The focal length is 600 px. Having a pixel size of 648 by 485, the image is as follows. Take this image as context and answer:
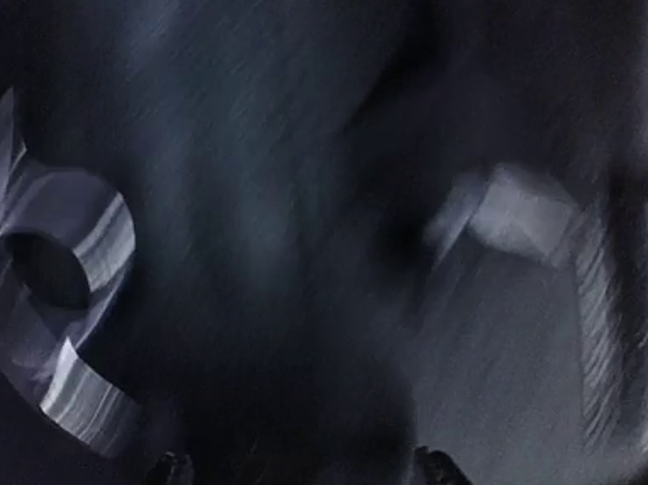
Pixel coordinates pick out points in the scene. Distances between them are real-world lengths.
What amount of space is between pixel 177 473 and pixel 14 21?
3.10 inches

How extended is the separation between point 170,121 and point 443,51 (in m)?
0.046

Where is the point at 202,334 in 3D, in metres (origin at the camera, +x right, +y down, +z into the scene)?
(-0.020, 0.016, 0.099)

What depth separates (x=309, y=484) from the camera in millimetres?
109

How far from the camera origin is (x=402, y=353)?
105mm

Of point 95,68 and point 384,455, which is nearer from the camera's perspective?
point 95,68

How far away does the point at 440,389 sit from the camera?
10.7 centimetres

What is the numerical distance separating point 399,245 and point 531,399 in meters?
0.043

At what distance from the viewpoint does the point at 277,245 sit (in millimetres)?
97

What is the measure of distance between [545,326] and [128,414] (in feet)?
0.255

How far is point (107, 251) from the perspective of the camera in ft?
0.307

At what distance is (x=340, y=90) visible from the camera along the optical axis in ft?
0.306

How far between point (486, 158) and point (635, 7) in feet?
0.141

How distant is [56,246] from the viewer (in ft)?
0.301

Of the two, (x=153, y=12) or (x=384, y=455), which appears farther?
(x=384, y=455)

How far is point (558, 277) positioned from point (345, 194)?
0.143 feet

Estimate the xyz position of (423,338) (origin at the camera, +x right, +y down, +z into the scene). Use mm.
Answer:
(18, 17, 105)

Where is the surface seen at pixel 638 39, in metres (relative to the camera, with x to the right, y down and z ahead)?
(0.060, -0.037, 0.098)

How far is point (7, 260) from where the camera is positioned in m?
0.091

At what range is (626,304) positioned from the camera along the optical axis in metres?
0.109
